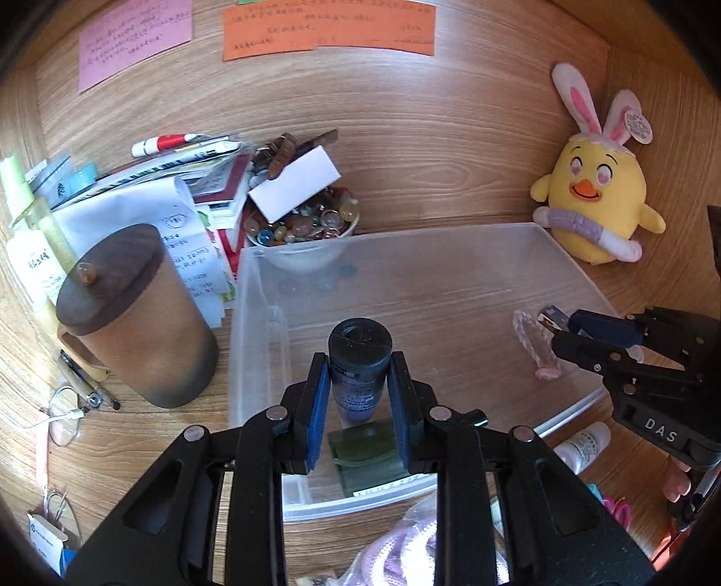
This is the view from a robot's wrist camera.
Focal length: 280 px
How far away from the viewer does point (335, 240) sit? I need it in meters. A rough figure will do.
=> 0.19m
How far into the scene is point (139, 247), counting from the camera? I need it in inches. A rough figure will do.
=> 5in
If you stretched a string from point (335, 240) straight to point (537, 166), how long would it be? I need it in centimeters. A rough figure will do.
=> 35cm
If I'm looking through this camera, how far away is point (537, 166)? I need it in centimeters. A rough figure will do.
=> 32cm
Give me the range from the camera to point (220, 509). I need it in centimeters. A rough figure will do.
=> 12cm
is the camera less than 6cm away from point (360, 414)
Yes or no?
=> No
